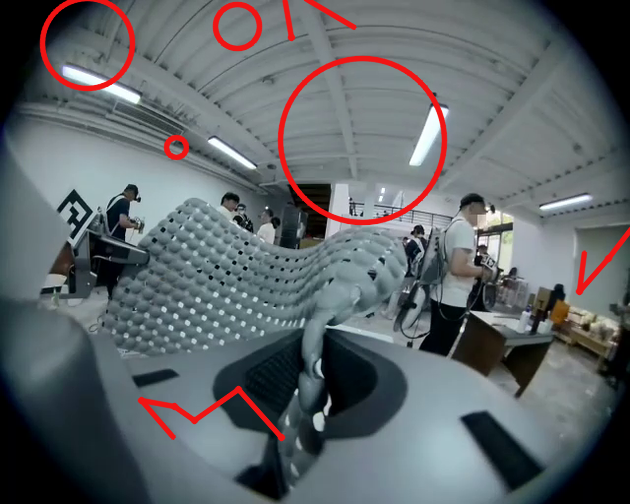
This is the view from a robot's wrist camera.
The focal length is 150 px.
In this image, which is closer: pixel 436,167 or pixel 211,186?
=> Pixel 436,167
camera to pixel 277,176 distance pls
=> ~3.42 metres
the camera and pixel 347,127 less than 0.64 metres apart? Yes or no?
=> No
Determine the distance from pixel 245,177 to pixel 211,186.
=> ~0.90 metres
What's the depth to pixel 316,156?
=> ~2.25 metres
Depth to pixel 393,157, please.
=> ~2.16 metres
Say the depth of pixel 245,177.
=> ~3.38 metres
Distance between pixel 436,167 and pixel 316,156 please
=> ~2.18 metres
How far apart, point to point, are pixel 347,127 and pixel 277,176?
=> ~2.36 metres
